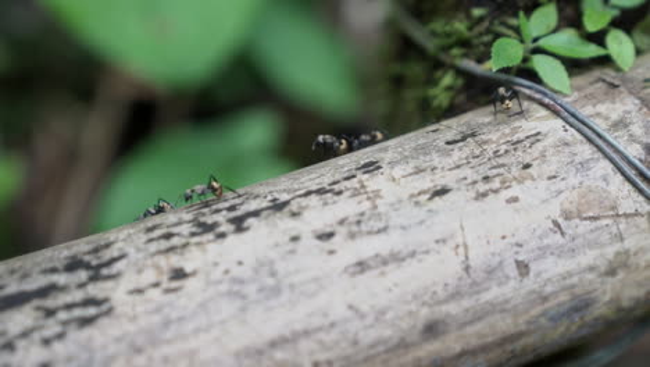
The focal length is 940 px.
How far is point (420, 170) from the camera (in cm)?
15.6
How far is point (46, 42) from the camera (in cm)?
31.2
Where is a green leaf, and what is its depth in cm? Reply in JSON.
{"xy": [193, 163], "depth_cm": 26.9}
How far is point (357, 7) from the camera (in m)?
0.353
